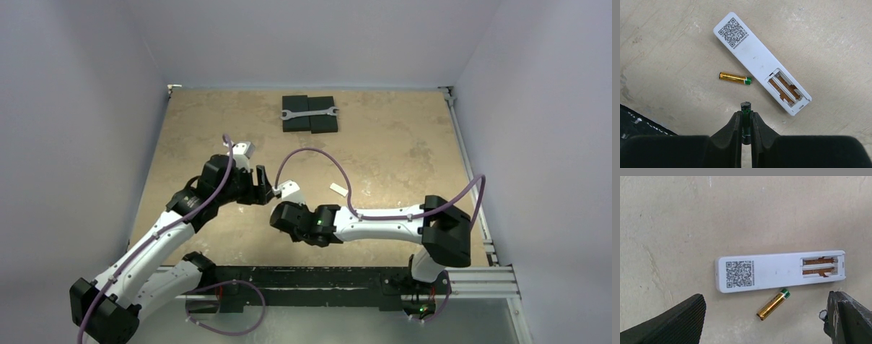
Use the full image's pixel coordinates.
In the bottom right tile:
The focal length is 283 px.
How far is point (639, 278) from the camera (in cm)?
25.8
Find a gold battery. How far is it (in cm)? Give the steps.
Pixel: (775, 304)
Edge pixels: (759, 317), (788, 290)
Apparent size = sqrt((788 - 759)**2 + (317 - 290)**2) = 40 px
Physical size ~ 4.3 cm
Depth = focal length * physical size / apparent size = 283 * 4.3 / 40 = 30.4 cm
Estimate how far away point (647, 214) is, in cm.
26.1
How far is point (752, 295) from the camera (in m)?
0.305
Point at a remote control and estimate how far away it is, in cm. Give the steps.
Pixel: (781, 272)
Edge pixels: (779, 253), (781, 288)
Apparent size = sqrt((781 - 779)**2 + (288 - 253)**2) = 35 px
Physical size ~ 3.6 cm
Depth = focal length * physical size / apparent size = 283 * 3.6 / 35 = 29.1 cm
